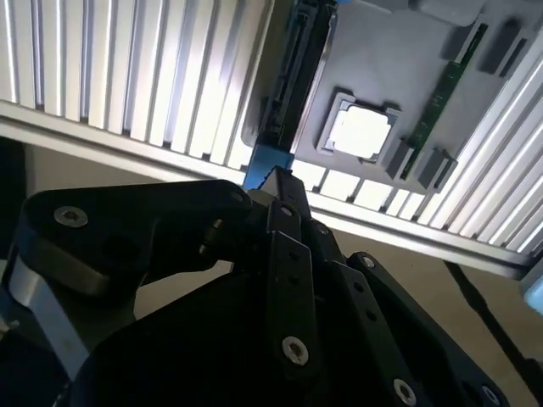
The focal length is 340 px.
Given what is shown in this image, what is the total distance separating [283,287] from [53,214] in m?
0.05

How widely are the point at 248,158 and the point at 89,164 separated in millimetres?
167

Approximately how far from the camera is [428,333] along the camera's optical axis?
8.9 cm

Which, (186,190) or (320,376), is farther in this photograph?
(186,190)

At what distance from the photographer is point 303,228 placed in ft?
0.40

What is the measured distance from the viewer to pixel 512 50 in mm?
263

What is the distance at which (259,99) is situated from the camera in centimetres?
30.7

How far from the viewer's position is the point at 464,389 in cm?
7.7

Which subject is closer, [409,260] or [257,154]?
[257,154]

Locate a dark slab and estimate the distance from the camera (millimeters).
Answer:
(288, 86), 157 millimeters

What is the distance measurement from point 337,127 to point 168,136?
164mm

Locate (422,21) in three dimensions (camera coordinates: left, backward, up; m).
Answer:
(-0.123, -0.272, 0.152)

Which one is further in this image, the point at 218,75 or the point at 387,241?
the point at 387,241

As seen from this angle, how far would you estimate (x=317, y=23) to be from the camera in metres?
0.14

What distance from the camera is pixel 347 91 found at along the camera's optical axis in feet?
0.98

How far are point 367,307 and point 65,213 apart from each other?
7.3 cm

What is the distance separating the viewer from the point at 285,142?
169 millimetres

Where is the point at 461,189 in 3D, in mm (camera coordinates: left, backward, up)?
(-204, -358, 18)
